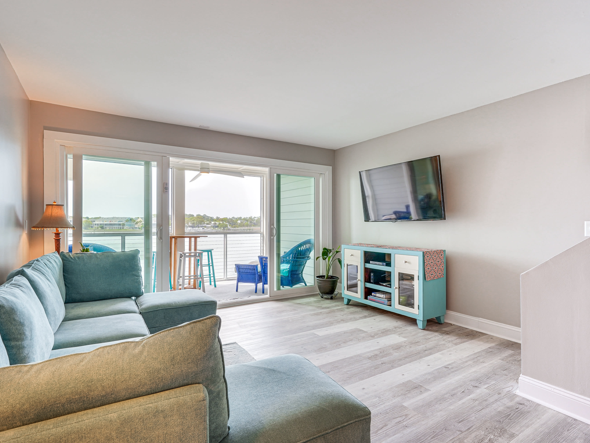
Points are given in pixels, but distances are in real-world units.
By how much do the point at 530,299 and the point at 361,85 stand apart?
6.92ft

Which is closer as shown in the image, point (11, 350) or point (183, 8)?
point (11, 350)

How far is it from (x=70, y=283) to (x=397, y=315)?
3.37 meters

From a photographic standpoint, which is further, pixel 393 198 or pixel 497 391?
pixel 393 198

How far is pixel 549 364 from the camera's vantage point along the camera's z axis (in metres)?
1.96

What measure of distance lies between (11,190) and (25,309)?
1.74 m

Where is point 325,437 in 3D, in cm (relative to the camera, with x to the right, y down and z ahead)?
(10, 70, 108)

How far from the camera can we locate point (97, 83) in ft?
9.70

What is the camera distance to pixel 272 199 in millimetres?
4881

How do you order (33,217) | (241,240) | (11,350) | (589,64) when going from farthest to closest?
1. (241,240)
2. (33,217)
3. (589,64)
4. (11,350)

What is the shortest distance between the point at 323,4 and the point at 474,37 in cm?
105

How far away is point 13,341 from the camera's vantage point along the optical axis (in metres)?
1.37

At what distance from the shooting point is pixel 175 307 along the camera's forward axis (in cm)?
278

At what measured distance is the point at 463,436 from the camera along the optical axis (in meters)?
1.71

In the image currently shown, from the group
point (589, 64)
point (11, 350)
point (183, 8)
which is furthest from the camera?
point (589, 64)

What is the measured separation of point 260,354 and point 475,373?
1.71m

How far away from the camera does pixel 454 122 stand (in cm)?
361

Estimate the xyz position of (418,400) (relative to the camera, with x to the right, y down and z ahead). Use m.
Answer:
(0.78, 1.14, 2.07)

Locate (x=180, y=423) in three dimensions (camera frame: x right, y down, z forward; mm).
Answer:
(-255, 454, 752)

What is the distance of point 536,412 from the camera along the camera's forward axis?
1.90 metres

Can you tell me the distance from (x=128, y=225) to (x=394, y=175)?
3.21 meters

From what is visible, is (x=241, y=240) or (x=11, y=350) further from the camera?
(x=241, y=240)

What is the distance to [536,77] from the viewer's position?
2.66 metres
